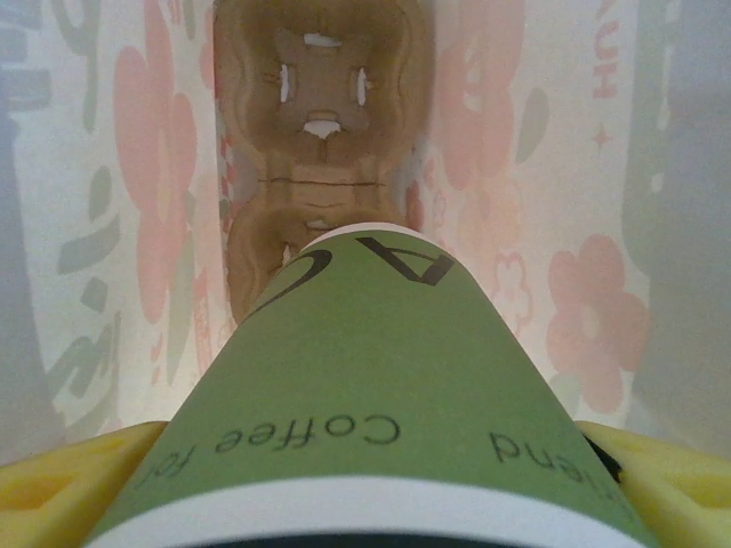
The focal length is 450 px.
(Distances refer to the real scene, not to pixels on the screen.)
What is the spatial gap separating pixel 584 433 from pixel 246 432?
0.062 meters

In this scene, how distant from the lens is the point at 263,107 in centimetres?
23.9

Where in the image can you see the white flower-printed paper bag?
[549,172]

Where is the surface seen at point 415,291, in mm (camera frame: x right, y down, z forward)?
(10, 3, 80)

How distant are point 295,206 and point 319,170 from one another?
24 mm

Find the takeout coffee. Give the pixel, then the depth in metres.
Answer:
[366, 400], 0.055 metres

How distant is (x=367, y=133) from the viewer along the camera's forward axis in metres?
0.255

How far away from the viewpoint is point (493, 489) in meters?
0.046

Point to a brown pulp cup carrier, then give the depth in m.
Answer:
(326, 126), 0.258 m

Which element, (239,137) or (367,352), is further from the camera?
(239,137)

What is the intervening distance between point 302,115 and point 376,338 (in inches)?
8.45

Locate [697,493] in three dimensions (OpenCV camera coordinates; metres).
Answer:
(0.051, 0.033, 0.067)

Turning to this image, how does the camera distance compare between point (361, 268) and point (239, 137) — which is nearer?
point (361, 268)

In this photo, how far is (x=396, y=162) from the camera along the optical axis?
0.816 ft

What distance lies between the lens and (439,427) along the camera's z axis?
5.1 centimetres

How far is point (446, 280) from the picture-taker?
89 mm

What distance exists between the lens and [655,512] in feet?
0.209

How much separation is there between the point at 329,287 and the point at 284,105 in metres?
0.196

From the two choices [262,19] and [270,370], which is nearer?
[270,370]

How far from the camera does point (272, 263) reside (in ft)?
0.826
